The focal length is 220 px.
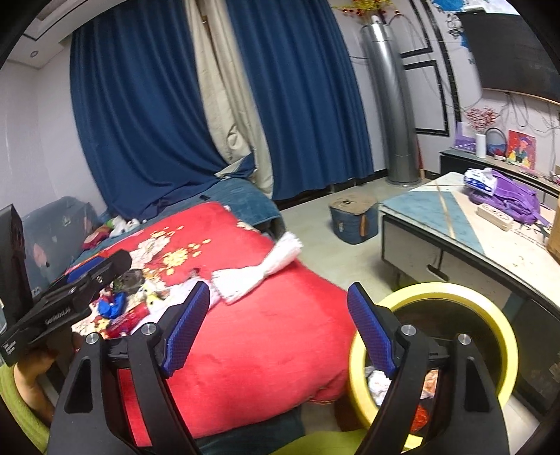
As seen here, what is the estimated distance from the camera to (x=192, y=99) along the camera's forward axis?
1.444 meters

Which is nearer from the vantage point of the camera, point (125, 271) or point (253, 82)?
point (125, 271)

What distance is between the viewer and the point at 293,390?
0.183 m

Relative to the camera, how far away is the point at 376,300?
2.940 ft

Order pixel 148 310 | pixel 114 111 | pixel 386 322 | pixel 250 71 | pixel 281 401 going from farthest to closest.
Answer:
pixel 250 71 > pixel 114 111 > pixel 148 310 > pixel 281 401 > pixel 386 322

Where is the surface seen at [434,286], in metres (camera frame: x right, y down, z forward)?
(0.258, 0.097, 0.282)

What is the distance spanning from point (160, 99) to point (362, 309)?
1986 millimetres

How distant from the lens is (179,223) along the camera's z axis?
640 mm

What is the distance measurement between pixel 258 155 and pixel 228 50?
39.47 inches

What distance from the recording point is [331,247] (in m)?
1.369

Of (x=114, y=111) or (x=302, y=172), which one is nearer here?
(x=114, y=111)

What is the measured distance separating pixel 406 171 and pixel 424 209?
1.589 meters

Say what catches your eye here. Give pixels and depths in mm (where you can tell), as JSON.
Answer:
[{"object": "blue box", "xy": [354, 218], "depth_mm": 1242}, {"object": "wrappers", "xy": [124, 318], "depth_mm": 251}, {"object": "purple bag", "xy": [506, 198]}, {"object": "low table", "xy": [456, 223], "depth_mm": 544}, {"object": "yellow-rimmed bin", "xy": [488, 305]}]

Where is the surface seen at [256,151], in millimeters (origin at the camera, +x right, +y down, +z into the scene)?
(-200, -666, 1797)

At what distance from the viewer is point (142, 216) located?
1310 mm

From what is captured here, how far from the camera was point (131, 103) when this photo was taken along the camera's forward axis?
49.93 inches

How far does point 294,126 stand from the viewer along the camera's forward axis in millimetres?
1784

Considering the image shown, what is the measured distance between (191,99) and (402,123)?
1.969 metres
